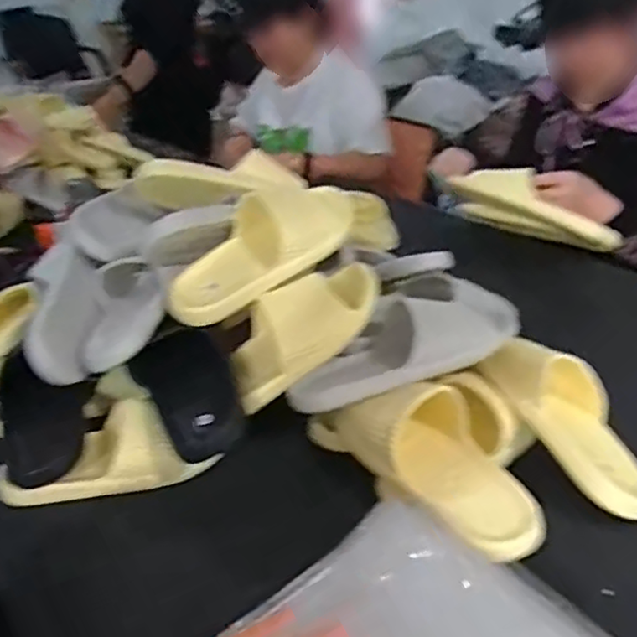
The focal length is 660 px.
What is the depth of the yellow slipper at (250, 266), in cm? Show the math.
Edge pixels: (169, 309), (350, 203)
Physical size across the view ≈ 24.5 cm
Size in pixels = √((350 − 169)² + (309 − 203)²) = 210 px
Depth = focal length × physical size / size in pixels = 660 × 24.5 / 210 = 77.0 cm
